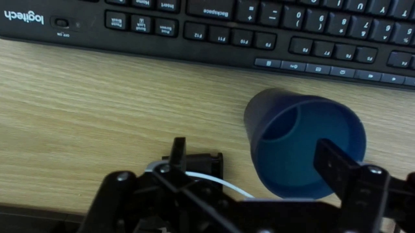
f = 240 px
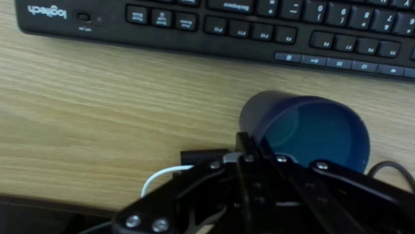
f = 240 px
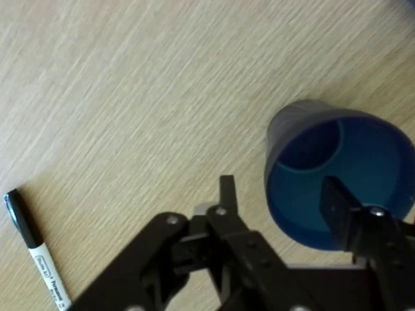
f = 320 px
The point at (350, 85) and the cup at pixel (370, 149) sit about 2.0 inches from each other.
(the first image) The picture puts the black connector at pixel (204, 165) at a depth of 9.1 inches.
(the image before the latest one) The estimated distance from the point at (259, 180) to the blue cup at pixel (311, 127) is 5.1 inches.
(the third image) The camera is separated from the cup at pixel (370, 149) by 7.5 inches.
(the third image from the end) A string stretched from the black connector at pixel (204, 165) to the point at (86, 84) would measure 5.3 inches.
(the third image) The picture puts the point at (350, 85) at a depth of 8.4 inches.
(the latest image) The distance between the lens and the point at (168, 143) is 9.4 inches.
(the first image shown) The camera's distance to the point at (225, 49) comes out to 7.7 inches.
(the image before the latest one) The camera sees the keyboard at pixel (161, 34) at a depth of 7.8 inches.
